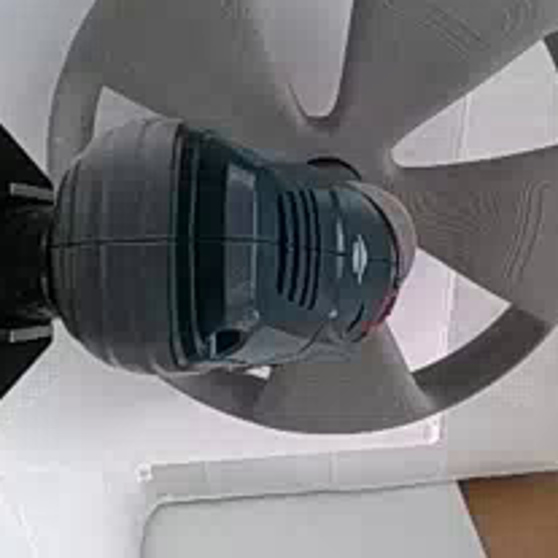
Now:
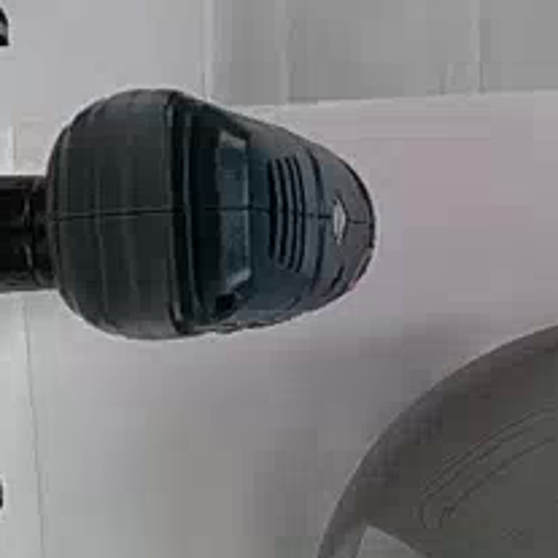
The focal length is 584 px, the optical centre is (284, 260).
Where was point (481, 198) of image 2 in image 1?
out of view
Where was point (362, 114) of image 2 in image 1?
out of view
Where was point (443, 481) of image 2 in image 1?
[130, 28]
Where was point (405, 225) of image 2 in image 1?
out of view
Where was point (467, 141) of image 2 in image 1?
out of view
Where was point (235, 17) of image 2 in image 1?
out of view
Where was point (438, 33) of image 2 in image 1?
out of view
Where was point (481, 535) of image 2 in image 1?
[161, 70]
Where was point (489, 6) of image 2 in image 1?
out of view
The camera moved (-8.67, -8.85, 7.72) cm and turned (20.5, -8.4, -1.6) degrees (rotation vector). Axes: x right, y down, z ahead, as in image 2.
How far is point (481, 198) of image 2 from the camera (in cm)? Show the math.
Same point in image 1: out of view, so can't triangulate
Depth by eye ≈ 29.4 cm
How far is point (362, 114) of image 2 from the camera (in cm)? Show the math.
Same point in image 1: out of view, so can't triangulate
Depth by eye ≈ 29.6 cm
